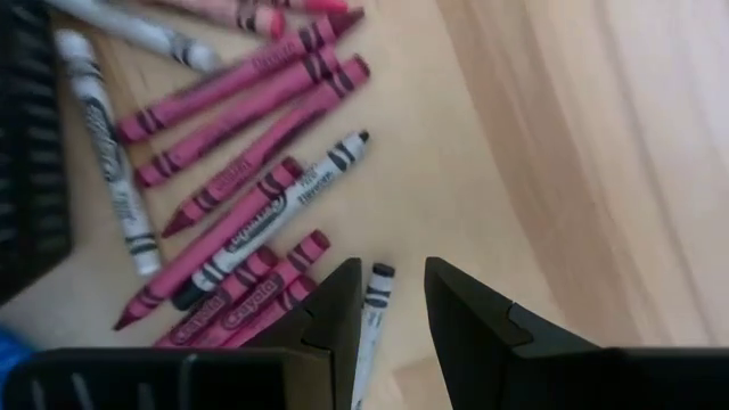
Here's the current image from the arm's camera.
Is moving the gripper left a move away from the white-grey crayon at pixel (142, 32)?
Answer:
No
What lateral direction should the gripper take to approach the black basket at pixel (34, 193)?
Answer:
left
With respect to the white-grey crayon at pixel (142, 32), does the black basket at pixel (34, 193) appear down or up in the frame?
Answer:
down
